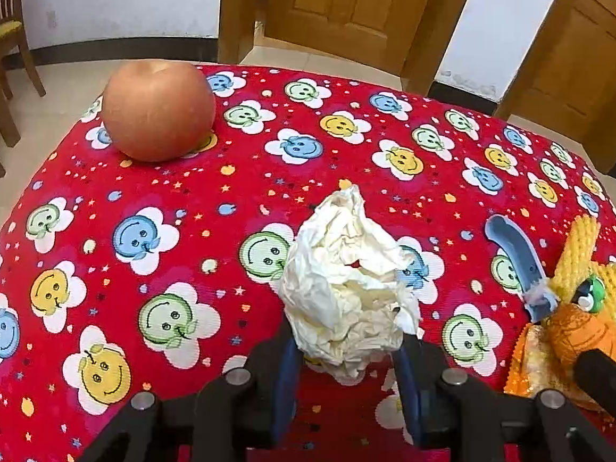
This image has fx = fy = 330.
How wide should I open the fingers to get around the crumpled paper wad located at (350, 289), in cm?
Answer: Approx. 4.4 centimeters.
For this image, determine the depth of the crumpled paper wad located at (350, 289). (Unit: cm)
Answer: Approx. 9.7 centimeters.
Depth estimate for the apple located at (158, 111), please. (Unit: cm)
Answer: Approx. 15.2 centimeters.
